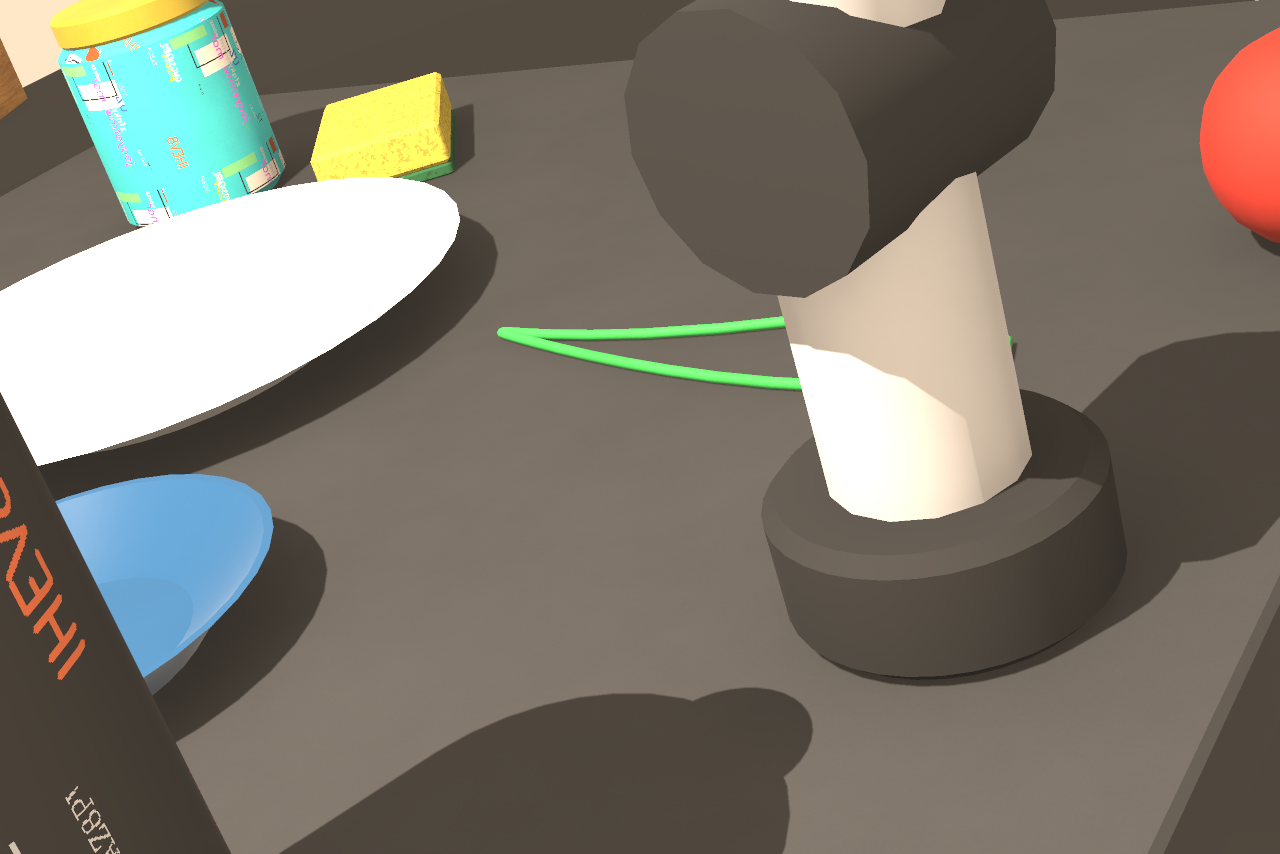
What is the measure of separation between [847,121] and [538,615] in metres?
0.191

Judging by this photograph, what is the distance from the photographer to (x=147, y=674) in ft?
1.487

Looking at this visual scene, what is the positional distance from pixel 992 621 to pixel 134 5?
61.9 centimetres

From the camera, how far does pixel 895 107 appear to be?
1.099 ft

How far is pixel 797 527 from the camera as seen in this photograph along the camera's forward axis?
40.4 centimetres

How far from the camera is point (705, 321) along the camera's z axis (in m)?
0.610

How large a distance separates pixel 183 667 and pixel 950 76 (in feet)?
0.929

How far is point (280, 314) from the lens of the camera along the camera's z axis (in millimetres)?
727

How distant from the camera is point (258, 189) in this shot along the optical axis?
0.900 meters

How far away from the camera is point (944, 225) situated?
36.4 centimetres

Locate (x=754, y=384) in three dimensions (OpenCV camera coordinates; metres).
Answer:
(0.037, -0.014, 0.551)

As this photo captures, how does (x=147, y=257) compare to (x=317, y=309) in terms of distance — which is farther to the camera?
(x=147, y=257)

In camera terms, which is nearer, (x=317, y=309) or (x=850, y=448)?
(x=850, y=448)

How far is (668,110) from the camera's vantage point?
35.9 centimetres

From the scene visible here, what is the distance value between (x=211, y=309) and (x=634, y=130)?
43.2 cm

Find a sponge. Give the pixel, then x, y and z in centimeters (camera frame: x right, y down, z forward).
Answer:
[389,134], at (-12.2, -14.3, 84.1)

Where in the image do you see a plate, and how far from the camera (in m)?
(208,308), 0.760 m

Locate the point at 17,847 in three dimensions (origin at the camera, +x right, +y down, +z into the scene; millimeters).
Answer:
(-100, 68, 278)

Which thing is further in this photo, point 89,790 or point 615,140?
point 615,140
